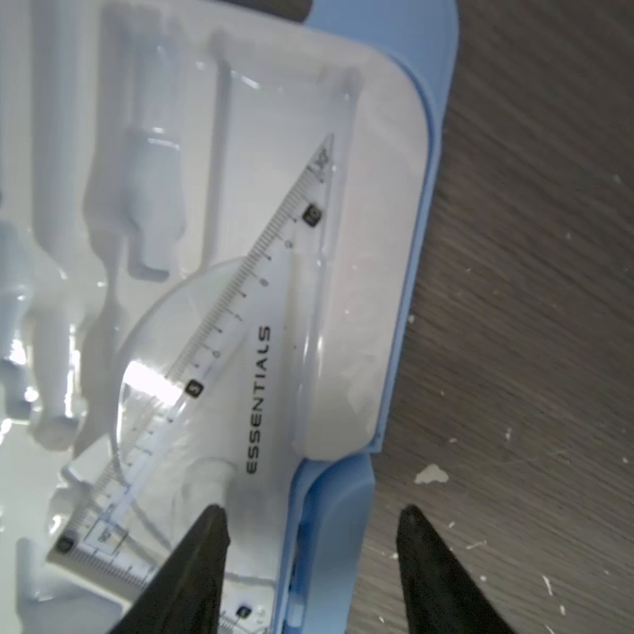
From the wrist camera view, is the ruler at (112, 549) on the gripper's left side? Yes
